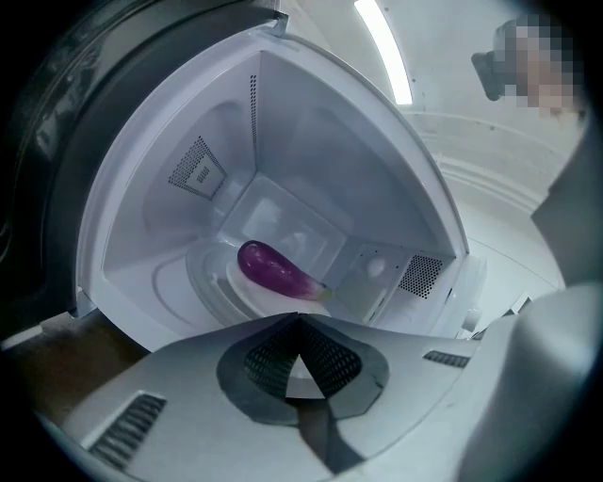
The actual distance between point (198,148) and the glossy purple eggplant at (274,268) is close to 15 cm.
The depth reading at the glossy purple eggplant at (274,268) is 15 cm.
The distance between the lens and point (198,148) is 11 cm.
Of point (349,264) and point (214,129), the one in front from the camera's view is point (214,129).
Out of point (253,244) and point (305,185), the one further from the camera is point (305,185).
